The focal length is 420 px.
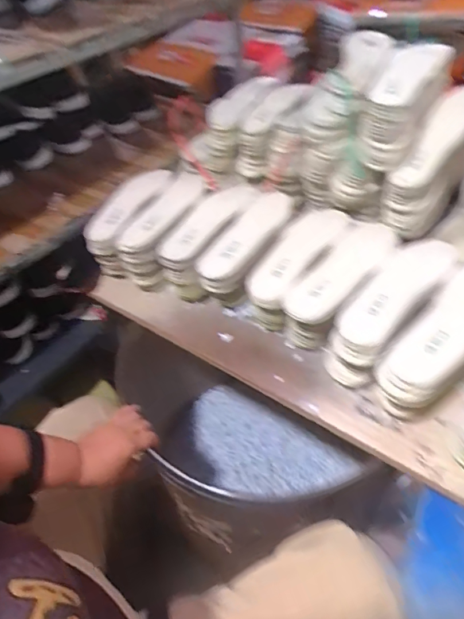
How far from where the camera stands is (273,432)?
1092mm

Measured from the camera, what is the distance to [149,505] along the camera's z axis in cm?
82.2

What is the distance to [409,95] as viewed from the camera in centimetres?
64.6

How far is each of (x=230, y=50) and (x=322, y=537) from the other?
1.25 meters

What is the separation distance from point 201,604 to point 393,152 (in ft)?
2.27

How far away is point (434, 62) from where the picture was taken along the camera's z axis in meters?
0.68

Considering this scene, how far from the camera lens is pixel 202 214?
2.537 ft

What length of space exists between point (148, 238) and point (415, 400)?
500 millimetres

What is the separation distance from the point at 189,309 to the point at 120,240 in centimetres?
17.4

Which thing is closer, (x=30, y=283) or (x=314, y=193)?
(x=314, y=193)

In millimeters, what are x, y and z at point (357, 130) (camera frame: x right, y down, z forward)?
(210, -300, 709)

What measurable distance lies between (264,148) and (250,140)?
3.8 cm

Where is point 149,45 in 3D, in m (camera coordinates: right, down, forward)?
(-0.234, -0.749, 1.215)

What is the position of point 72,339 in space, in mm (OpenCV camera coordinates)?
(-382, 71, 1021)

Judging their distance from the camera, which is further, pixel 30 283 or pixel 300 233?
pixel 30 283

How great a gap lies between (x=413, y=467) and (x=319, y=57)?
3.653 ft

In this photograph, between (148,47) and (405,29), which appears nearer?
(405,29)

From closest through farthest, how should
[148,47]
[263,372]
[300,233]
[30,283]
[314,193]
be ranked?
[263,372] < [300,233] < [314,193] < [30,283] < [148,47]

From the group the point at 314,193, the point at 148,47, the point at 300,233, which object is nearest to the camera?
the point at 300,233

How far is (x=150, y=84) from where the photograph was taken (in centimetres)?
120.0

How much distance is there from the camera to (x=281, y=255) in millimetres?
697

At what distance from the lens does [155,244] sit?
735mm

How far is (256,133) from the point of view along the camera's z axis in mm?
837
